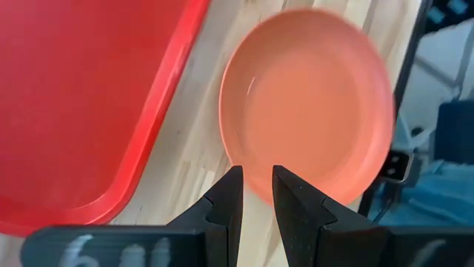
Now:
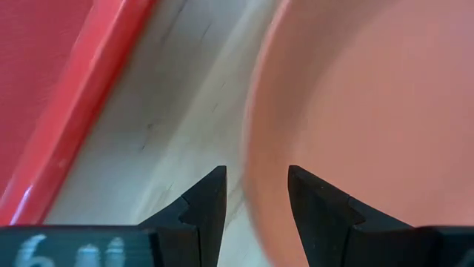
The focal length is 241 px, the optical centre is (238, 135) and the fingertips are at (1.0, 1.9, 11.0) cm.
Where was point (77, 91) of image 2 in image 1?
[149, 128]
